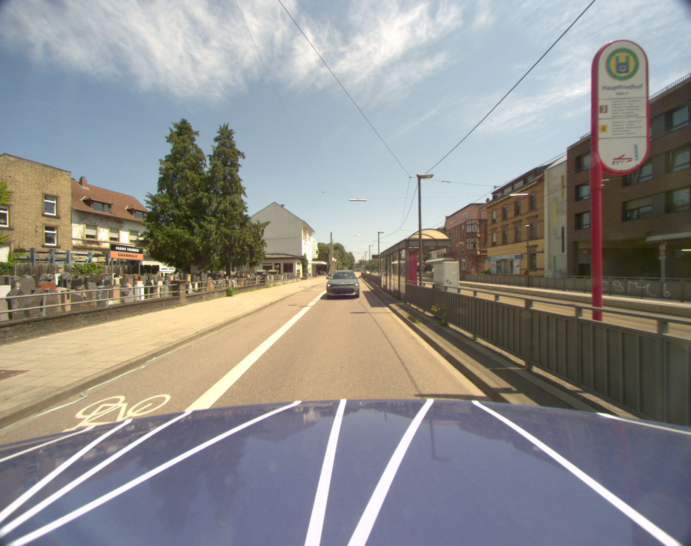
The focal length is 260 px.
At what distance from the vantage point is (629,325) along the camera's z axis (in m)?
7.98

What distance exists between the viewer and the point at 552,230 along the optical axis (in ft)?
98.6

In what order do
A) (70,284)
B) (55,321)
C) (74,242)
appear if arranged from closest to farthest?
(55,321)
(70,284)
(74,242)

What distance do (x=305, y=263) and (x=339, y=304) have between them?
3306 cm

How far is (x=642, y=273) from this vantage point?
1057 inches

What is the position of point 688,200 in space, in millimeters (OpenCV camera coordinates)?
(23592, -4955, 17855)

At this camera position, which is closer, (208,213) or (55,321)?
(55,321)

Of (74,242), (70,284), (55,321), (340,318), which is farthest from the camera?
(74,242)

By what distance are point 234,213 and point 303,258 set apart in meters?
21.2

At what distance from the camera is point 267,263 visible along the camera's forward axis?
1629 inches

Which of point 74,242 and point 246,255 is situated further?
point 74,242

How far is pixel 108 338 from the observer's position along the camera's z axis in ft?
20.0

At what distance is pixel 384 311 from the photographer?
10220 mm

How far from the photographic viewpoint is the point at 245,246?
26.2 m

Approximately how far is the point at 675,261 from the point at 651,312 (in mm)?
19457

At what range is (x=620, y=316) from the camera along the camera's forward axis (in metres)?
9.62

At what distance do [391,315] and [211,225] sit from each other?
63.4 feet

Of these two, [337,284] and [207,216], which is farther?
[207,216]

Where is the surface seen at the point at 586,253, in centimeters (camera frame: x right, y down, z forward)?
(2508, -203, 2698)

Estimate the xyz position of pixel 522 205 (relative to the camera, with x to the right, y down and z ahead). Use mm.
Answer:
(24053, -9139, 35233)

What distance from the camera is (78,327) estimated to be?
20.7 feet

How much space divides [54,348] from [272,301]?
330 inches

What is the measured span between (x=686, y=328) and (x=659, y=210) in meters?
18.9
